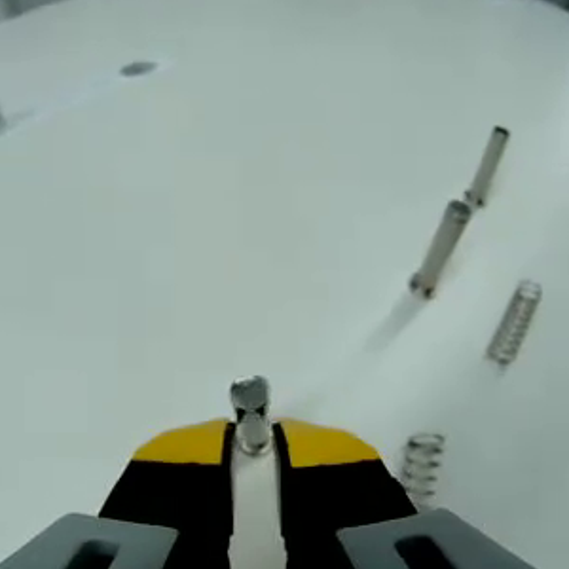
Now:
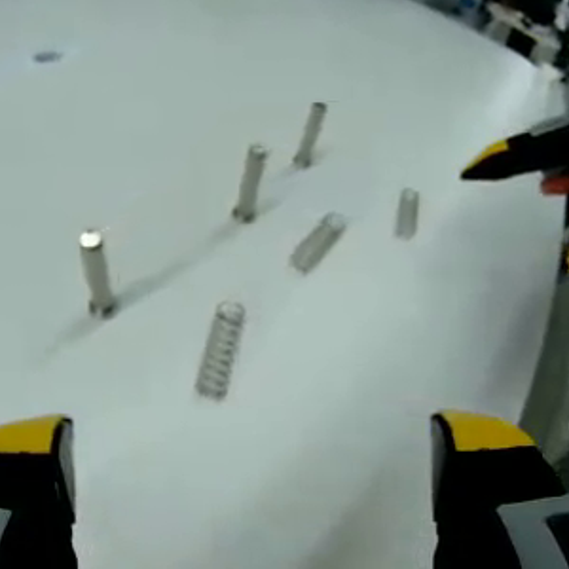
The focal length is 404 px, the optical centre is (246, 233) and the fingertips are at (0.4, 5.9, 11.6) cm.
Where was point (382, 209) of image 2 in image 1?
[564, 260]
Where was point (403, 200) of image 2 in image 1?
out of view
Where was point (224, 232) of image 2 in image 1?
[402, 313]
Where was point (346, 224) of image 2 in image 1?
[539, 292]
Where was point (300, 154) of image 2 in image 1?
[472, 193]
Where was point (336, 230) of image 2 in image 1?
[532, 301]
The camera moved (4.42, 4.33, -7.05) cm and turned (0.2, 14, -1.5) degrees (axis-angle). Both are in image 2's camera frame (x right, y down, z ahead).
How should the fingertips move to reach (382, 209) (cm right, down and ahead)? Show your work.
Match in image 1: (564, 260)
Lens distortion: too large to triangulate
Estimated depth: about 32.1 cm
Right of the camera: about 11.3 cm
Down from the camera: about -2.0 cm
Offset = (right, down, depth) - fingertips = (11.3, -2.0, 32.1) - (0.4, 5.9, 11.6) = (10.9, -7.9, 20.5) cm
Between the fingers? no
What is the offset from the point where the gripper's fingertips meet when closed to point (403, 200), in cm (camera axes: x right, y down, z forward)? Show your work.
Match in image 1: out of view, so can't triangulate
Estimated depth: about 32.2 cm
Right of the camera: about 13.3 cm
Down from the camera: about -2.8 cm
Offset = (right, down, depth) - fingertips = (13.3, -2.8, 32.2) - (0.4, 5.9, 11.6) = (12.9, -8.7, 20.6) cm
Between the fingers? no
